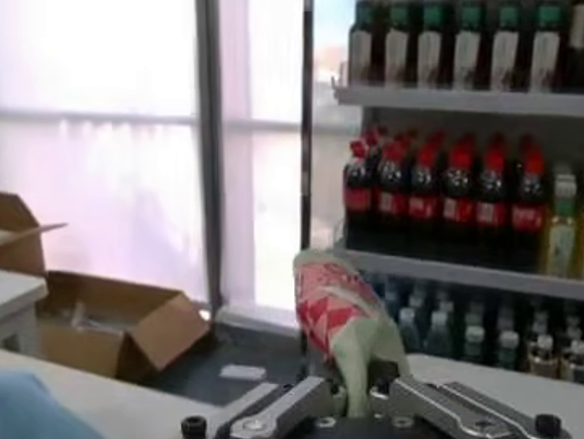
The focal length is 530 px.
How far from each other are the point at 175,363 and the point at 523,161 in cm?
146.9

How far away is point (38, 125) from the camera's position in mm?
2208

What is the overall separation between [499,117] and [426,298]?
0.477 metres

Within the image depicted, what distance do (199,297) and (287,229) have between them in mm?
517

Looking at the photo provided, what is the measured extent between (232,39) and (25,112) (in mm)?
957

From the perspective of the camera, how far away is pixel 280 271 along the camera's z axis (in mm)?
2024

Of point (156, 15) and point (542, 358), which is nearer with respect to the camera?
point (542, 358)

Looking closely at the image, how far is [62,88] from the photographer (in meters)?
2.123

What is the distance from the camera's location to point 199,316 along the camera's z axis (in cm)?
212.3

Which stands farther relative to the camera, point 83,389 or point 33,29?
point 33,29

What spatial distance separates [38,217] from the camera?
2341mm

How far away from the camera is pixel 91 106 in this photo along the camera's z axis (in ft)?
6.905

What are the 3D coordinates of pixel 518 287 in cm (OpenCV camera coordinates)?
(46.7, 14.0, 106.3)

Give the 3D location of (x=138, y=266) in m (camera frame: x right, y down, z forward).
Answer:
(-0.635, 0.196, 2.246)

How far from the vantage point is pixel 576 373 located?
41.30 inches

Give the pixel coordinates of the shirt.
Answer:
[350, 331]

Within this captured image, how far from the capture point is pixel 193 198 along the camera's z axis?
2.077 metres

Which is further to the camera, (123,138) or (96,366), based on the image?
(123,138)
